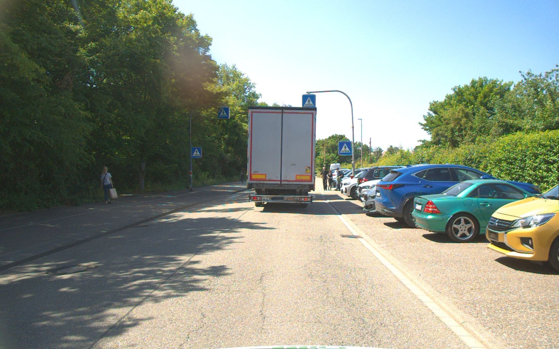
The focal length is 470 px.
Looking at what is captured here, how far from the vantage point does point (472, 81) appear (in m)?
46.4

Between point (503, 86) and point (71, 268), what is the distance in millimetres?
46021

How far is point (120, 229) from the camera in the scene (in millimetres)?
13411

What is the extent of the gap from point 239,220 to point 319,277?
7.92 metres

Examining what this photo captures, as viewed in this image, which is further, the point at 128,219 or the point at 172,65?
the point at 172,65

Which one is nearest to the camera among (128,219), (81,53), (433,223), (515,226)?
(515,226)

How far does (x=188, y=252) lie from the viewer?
8.88 m

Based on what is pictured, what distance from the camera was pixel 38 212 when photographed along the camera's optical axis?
16777 millimetres

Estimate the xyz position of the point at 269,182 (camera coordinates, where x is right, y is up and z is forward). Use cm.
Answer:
(-58, -41, 1933)

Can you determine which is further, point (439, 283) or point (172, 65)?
point (172, 65)

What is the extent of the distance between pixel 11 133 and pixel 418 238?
12.1 meters

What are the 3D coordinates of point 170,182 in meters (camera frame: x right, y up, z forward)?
(-8.65, -0.80, 35.93)

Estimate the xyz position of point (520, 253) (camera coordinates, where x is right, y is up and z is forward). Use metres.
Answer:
(3.59, -1.18, 7.13)

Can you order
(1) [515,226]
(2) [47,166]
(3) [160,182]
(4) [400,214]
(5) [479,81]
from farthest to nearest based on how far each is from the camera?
(5) [479,81] → (3) [160,182] → (2) [47,166] → (4) [400,214] → (1) [515,226]

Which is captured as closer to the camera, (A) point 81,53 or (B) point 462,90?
(A) point 81,53

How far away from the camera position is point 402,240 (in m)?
10.6

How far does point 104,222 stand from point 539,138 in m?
14.2

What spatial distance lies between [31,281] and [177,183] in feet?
98.3

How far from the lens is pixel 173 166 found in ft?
116

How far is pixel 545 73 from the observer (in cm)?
3267

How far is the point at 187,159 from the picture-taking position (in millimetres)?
41524

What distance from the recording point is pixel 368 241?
424 inches

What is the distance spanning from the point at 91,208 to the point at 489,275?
624 inches
